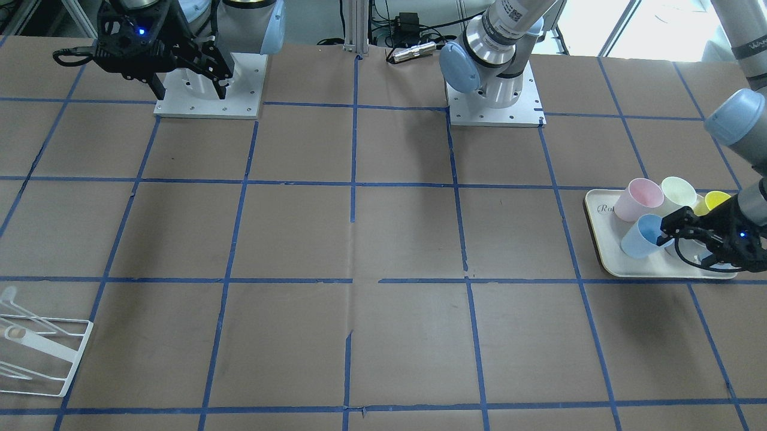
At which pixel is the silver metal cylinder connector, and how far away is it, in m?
(425, 49), 1.180 m
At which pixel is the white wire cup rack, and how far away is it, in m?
(68, 337), 0.770 m
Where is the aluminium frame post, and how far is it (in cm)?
(356, 11), 108.5 cm
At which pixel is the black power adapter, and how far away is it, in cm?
(408, 22), 227.3 cm
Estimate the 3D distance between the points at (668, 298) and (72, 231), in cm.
125.0
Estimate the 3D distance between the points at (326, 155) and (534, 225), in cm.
50.9
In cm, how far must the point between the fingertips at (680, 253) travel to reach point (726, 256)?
7.6
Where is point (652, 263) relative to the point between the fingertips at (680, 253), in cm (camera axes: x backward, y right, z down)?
-9.6, 0.7, 3.0
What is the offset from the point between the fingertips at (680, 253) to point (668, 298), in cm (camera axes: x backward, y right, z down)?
-6.0, 1.8, 9.8
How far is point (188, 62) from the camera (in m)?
0.55
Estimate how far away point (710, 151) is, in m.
1.07
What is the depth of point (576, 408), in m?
0.75
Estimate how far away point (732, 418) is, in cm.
75.6
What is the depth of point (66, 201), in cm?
91.0
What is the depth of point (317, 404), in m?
0.74
